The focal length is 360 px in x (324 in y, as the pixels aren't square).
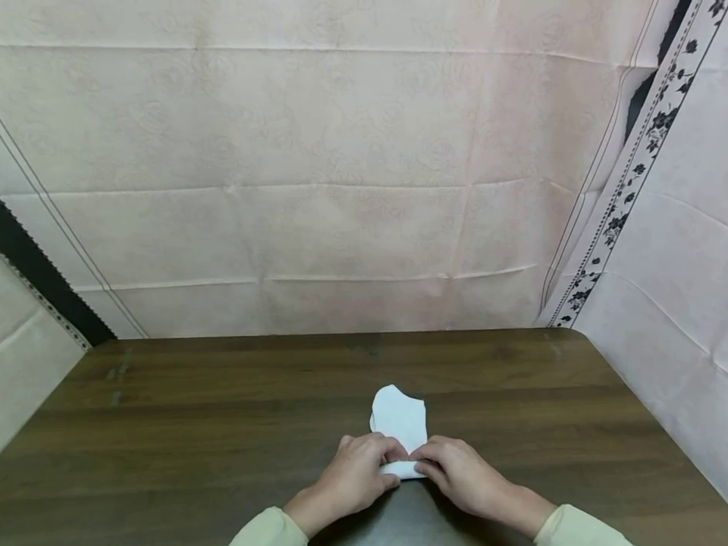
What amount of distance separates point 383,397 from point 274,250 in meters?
0.32

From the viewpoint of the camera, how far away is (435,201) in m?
0.55

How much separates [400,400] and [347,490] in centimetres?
19.8

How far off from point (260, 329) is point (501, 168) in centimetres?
55.5

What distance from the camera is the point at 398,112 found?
0.47 meters

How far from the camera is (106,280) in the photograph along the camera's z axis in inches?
24.67

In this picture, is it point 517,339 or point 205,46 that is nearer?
point 205,46

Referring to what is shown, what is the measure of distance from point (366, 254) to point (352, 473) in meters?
0.35

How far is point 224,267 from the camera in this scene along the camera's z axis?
0.63 meters

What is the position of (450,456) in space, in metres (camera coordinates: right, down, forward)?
(0.106, 0.247, 0.432)

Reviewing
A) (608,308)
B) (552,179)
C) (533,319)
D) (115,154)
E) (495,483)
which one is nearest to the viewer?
(495,483)

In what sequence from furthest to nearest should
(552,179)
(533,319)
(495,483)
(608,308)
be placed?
(533,319) → (608,308) → (552,179) → (495,483)

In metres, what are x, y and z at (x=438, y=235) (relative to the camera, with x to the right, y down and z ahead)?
(0.124, -0.070, 0.594)

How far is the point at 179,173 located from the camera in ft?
1.68

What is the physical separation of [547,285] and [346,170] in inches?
18.77

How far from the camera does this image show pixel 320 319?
729 millimetres

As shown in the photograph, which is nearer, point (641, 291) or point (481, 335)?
point (641, 291)

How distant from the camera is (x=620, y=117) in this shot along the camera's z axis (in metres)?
0.47

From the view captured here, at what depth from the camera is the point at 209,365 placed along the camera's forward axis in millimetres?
679

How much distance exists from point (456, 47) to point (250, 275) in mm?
486

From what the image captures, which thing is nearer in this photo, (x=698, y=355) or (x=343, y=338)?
(x=698, y=355)

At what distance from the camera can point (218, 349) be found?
2.364 ft

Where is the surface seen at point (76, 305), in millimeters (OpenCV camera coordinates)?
(-536, 68, 700)
